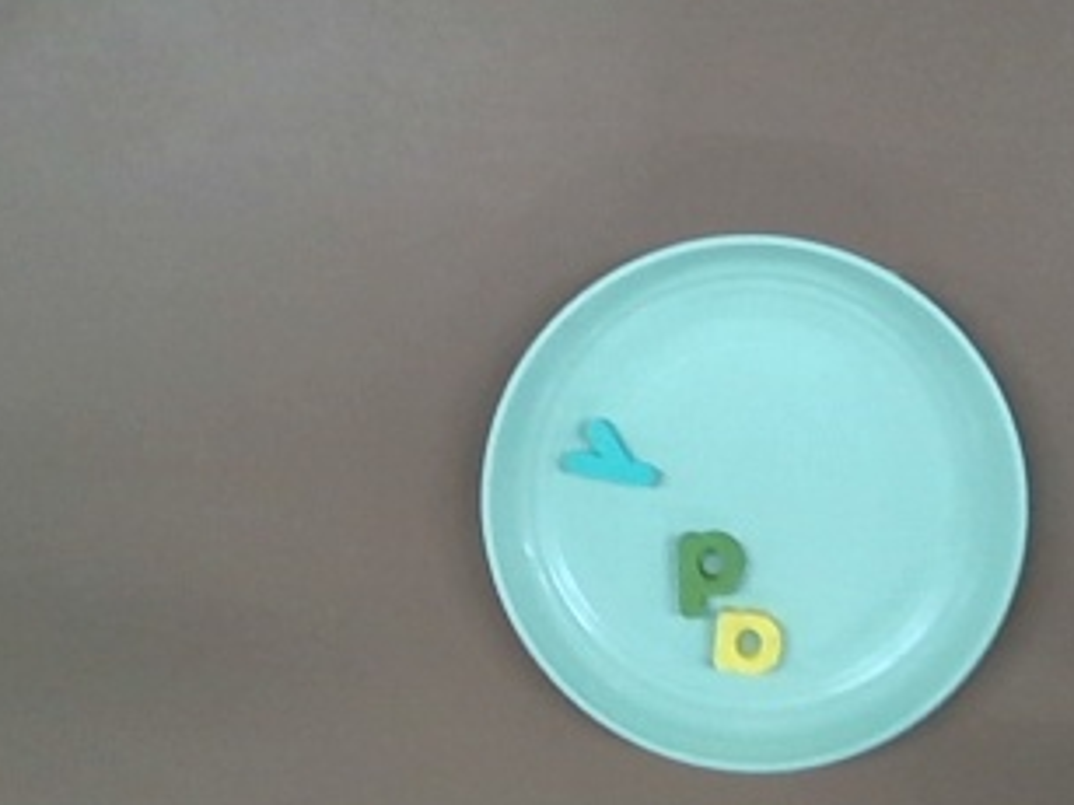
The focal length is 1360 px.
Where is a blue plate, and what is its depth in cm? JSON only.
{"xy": [760, 477], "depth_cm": 51.4}
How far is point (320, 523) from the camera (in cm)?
54.2
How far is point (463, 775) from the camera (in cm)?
54.5
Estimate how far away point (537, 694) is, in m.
0.537
